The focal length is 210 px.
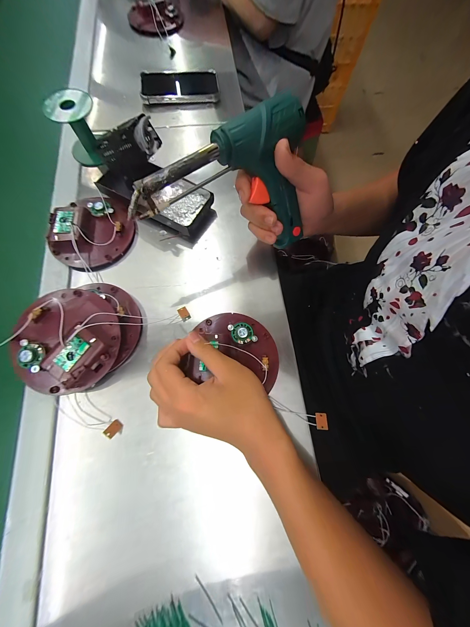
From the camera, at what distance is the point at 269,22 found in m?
0.490

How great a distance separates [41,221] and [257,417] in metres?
1.367

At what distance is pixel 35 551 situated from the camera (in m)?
0.221

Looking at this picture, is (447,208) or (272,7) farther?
(272,7)

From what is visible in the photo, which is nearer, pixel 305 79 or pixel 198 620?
pixel 198 620

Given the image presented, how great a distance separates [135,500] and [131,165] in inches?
17.24

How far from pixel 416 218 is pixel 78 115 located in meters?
0.453

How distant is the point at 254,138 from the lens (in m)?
0.190

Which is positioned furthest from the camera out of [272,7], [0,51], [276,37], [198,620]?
[0,51]

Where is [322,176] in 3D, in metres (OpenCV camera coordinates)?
(0.092, -0.143, 0.222)

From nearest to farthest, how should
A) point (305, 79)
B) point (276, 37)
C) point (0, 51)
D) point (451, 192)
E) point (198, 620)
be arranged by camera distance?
point (451, 192) → point (198, 620) → point (276, 37) → point (305, 79) → point (0, 51)

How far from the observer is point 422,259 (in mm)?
183

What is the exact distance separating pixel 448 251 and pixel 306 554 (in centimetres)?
26.9

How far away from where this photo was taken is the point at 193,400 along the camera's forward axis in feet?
0.623

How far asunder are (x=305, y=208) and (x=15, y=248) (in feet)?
4.349

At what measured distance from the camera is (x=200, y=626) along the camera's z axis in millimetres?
205

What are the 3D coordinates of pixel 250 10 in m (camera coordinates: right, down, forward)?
(0.038, -0.749, 0.526)

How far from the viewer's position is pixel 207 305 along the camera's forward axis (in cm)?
52.5

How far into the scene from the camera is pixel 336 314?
1.212 feet

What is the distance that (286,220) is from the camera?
26.0 centimetres

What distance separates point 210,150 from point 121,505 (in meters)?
0.368

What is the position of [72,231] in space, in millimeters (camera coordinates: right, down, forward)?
(-228, -116, 298)

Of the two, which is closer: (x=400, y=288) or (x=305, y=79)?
(x=400, y=288)
